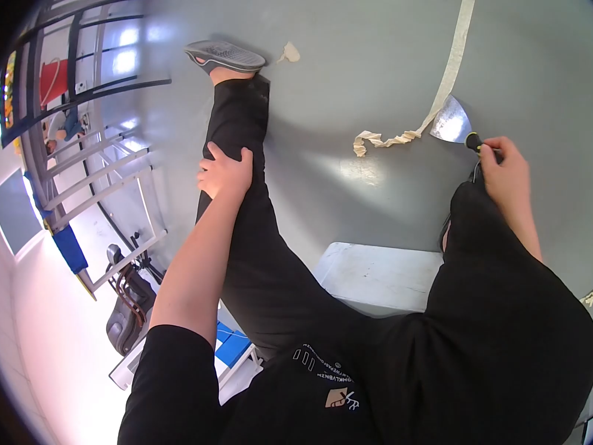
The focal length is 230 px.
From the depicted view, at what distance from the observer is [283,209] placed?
2.270ft

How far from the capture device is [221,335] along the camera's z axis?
164.3 centimetres

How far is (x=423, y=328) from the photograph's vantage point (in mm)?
346

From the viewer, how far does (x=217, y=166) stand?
45.8 cm

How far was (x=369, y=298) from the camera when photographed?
441mm

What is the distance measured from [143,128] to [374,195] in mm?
1307

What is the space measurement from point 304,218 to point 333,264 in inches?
6.71

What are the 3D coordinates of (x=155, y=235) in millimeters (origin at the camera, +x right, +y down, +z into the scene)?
(-933, 90, 1294)

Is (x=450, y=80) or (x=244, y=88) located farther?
(x=244, y=88)

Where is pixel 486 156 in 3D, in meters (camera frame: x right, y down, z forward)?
(0.284, -0.101, 0.244)

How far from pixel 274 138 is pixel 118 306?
2340 mm

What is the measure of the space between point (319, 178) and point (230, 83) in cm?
33.9

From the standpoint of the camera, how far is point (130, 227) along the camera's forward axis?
85.39 inches

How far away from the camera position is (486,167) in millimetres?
239

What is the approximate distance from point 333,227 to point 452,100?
17.48 inches

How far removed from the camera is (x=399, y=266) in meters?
0.50

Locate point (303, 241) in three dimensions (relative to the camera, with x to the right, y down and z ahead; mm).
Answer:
(23, 58, 711)

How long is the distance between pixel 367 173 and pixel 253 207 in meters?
0.27

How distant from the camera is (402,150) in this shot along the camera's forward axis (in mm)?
431
